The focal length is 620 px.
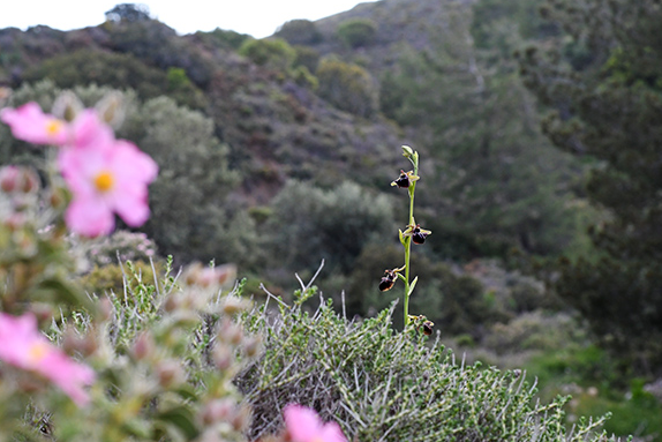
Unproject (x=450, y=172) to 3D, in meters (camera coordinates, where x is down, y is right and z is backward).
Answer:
(-1.65, 4.08, -21.13)

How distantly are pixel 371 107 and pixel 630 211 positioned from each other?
86.0 feet

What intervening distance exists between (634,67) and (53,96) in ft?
46.2

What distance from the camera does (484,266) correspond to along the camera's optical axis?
18.5m

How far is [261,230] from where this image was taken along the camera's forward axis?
17.0 meters

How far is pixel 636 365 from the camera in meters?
9.62

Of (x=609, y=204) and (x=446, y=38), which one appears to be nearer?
(x=609, y=204)

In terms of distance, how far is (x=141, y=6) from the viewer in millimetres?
31677

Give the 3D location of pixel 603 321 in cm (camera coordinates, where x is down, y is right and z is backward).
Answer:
(135, 366, -823)

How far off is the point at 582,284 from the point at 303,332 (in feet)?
24.4

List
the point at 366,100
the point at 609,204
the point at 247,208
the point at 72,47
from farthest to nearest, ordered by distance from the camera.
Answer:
the point at 366,100 > the point at 72,47 > the point at 247,208 > the point at 609,204

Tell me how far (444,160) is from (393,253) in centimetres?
1032

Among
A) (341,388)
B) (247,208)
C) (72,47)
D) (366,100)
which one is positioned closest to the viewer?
(341,388)

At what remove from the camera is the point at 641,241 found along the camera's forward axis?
8.12 meters

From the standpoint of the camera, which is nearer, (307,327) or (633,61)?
(307,327)

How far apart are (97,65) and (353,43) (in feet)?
103

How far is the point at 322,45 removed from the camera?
50221mm

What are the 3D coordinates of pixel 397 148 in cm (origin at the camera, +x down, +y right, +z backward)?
(-323, 295, -2760)

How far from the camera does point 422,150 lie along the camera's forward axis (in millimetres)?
25249

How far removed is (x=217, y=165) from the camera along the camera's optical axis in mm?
15752

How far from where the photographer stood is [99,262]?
705 cm

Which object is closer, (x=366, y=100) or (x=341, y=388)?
(x=341, y=388)

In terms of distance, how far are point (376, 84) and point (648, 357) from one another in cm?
3135
